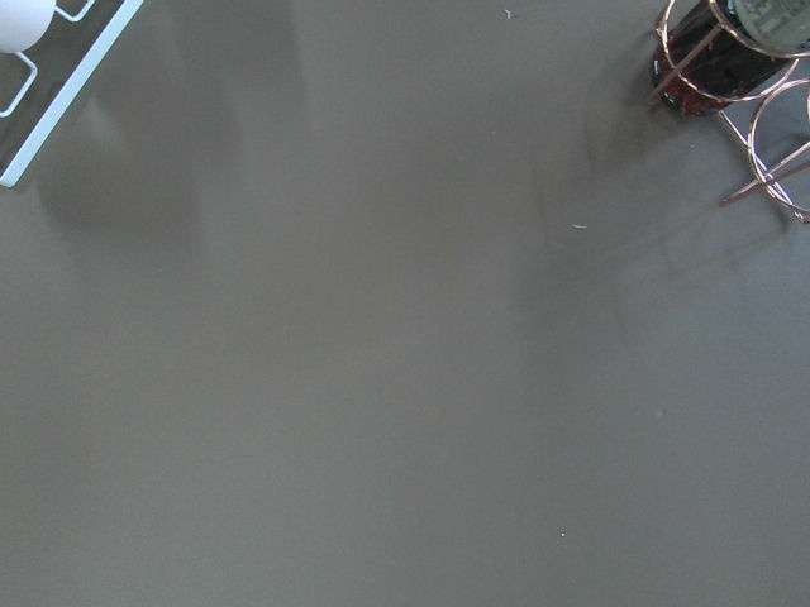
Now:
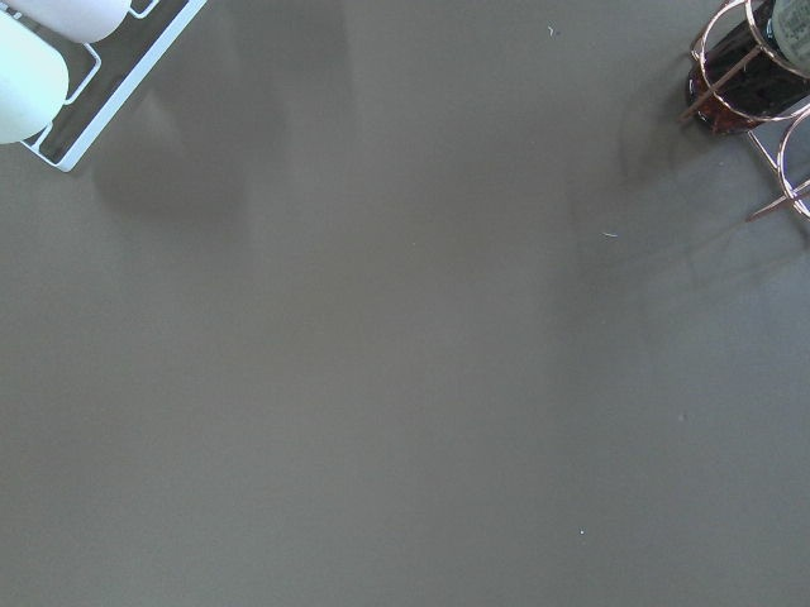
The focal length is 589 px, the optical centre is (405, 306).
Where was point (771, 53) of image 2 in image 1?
[733, 31]
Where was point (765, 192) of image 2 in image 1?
[738, 174]
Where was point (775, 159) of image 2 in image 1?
[746, 140]
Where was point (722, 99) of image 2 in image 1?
[687, 80]
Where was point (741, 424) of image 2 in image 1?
[721, 416]
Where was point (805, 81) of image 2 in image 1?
[772, 59]
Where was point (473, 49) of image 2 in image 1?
[429, 38]
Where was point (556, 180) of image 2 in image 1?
[520, 171]
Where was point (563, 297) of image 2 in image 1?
[533, 294]
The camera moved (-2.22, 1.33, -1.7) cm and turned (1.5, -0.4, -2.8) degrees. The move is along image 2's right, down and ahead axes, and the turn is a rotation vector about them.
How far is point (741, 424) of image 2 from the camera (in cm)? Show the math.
Match in image 1: (721, 416)
Lens distortion: small
Corrected for the turn = (721, 416) rotated by (-1.5, 0.4, 2.8) degrees = (722, 448)
Parallax in y = 448 - 424 = 24 px
Pixels from centre = 448 - 306 = 142 px
Depth = (focal length × move down - pixels from centre × move ahead) / parallax = (589 × 1.33 - 142 × (-1.7)) / 24 = (783.37 - (-241.4)) / 24 = 1024.77 / 24 = 42.7 cm
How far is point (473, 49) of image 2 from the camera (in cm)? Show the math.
Match in image 1: (429, 38)
Lens distortion: small
Corrected for the turn = (429, 38) rotated by (-1.5, 0.4, 2.8) degrees = (445, 58)
Parallax in x = 445 - 473 = -28 px
Pixels from centre = 445 - 405 = 40 px
Depth = (focal length × move right - pixels from centre × move ahead) / parallax = (589 × (-2.22) - 40 × (-1.7)) / (-28) = (-1307.58 - (-68)) / (-28) = -1239.58 / (-28) = 44.3 cm
